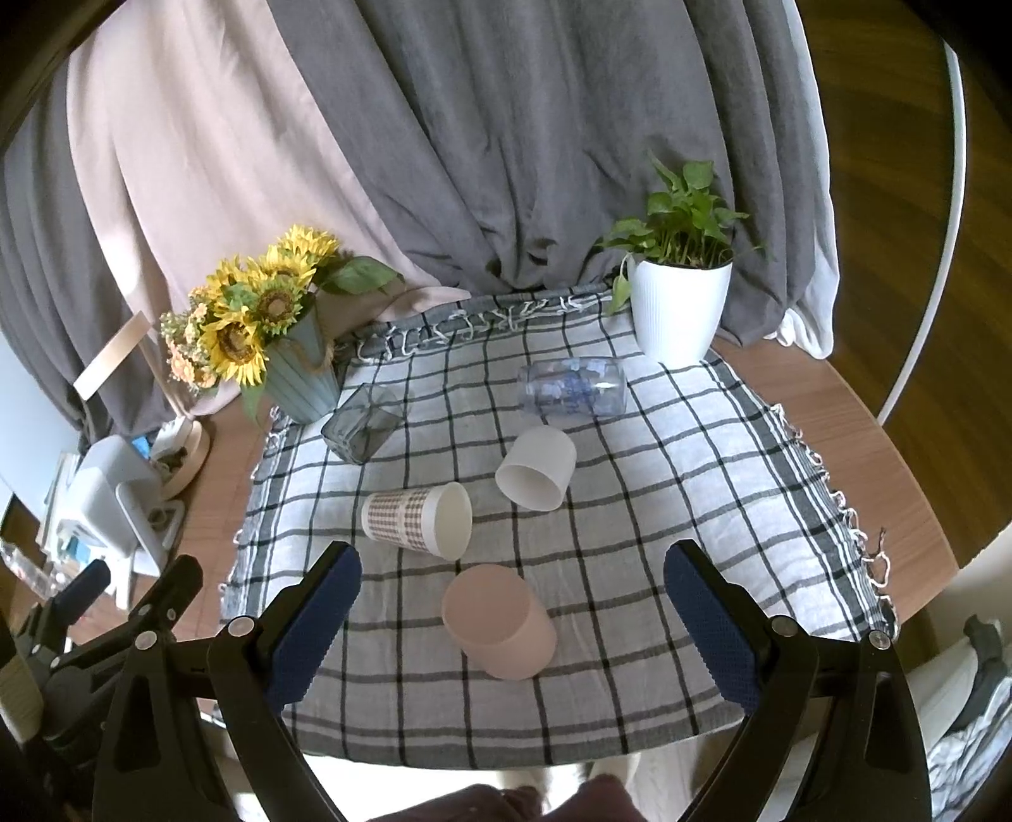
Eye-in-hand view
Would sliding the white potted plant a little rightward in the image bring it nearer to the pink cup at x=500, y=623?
No.
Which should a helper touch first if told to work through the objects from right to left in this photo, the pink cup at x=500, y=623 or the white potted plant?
The white potted plant.
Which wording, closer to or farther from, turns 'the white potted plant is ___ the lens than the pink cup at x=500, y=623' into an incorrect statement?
Closer to.
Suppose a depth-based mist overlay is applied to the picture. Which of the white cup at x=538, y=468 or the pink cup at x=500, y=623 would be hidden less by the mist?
The pink cup.
